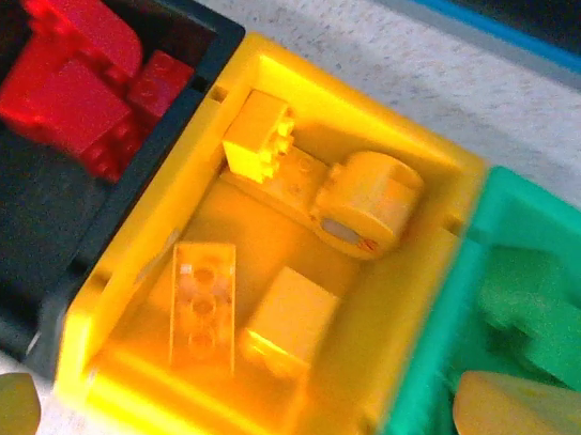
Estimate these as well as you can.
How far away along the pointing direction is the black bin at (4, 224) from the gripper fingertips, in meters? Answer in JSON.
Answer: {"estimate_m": 0.140}
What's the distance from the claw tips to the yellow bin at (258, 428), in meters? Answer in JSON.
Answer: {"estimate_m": 0.117}
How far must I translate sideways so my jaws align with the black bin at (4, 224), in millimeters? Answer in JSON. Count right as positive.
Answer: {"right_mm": -131}
